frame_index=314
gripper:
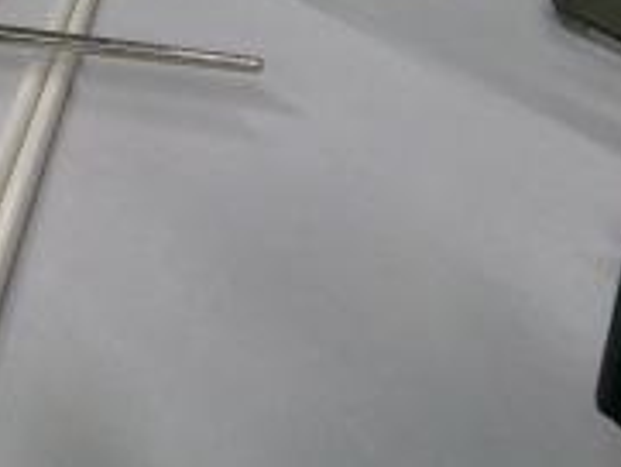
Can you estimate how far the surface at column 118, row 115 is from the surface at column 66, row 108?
0.015 metres
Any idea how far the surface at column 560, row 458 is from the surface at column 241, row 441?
0.054 metres
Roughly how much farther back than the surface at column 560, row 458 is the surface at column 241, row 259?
0.024 metres
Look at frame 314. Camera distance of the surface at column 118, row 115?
0.190 metres
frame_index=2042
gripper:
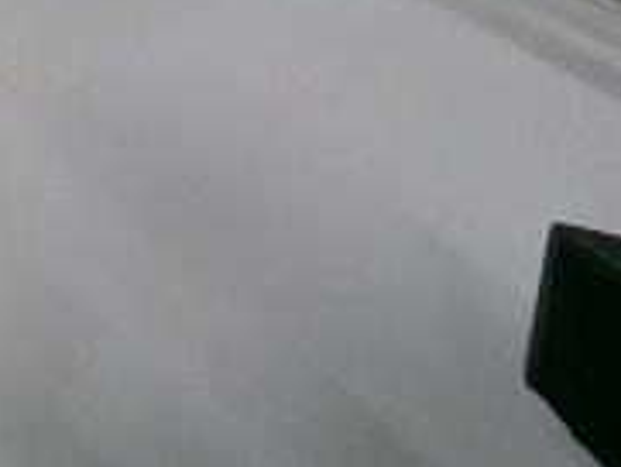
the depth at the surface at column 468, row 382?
0.133 metres
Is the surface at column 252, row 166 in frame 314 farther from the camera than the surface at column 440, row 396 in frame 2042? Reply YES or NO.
YES
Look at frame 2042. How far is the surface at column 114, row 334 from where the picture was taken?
0.129 metres
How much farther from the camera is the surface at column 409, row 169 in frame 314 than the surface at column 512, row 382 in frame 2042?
0.044 metres
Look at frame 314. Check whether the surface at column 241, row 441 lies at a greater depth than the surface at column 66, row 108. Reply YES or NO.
NO
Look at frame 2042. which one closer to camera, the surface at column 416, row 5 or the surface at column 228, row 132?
the surface at column 228, row 132
